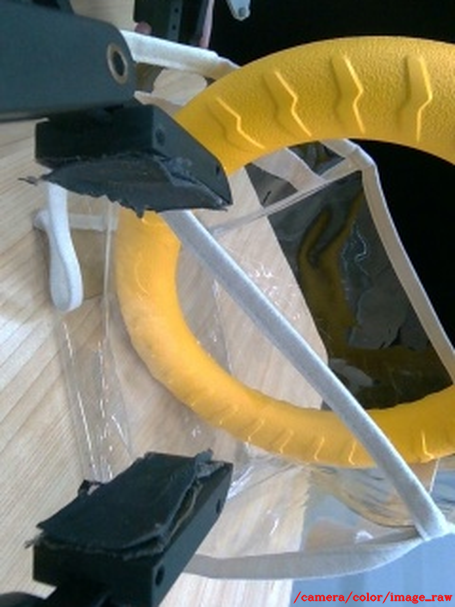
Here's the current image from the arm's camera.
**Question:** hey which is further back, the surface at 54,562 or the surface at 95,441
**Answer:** surface at 95,441

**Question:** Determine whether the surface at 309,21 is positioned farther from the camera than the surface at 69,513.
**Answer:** yes

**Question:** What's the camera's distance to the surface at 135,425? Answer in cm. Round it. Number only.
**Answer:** 29

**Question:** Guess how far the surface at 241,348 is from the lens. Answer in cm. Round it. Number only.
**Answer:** 44

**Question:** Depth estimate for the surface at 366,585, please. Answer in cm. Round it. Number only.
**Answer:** 143

